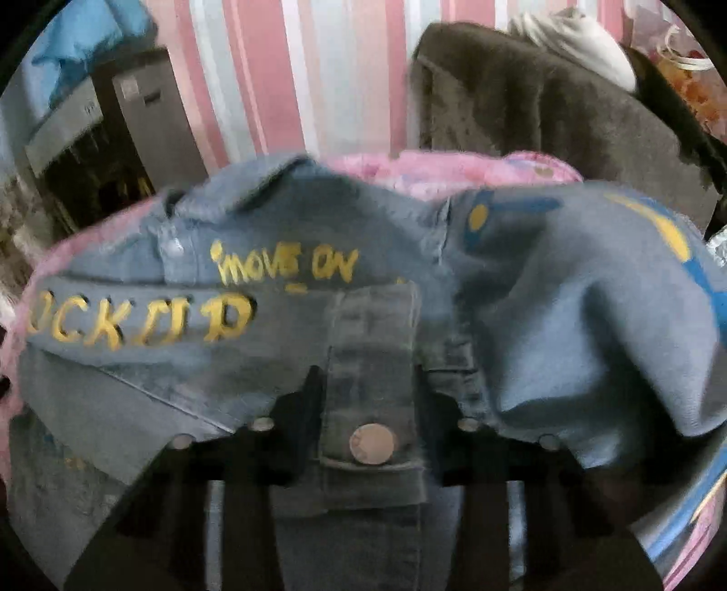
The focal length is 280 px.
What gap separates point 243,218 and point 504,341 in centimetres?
17.5

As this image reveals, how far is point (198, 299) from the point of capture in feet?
0.518

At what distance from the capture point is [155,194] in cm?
47.5

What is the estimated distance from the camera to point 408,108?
0.628 meters

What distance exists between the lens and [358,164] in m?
0.281

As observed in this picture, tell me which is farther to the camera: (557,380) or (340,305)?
(340,305)

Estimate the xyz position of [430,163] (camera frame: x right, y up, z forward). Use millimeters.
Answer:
(71, 145, 268)

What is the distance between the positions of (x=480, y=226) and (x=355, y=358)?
0.329 feet

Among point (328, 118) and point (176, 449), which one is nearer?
point (176, 449)

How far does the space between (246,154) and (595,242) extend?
871 mm

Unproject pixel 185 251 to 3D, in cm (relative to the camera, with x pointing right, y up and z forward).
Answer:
(-12.7, 3.4, 16.7)

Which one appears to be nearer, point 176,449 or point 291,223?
point 176,449

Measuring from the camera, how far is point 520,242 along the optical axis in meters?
0.110

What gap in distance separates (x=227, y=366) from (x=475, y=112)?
17.03 inches

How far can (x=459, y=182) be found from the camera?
243 millimetres

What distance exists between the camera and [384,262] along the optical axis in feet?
0.542

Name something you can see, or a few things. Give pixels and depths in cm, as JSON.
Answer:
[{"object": "denim jacket", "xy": [282, 328], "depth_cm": 14.4}]

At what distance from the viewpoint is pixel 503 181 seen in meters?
0.244
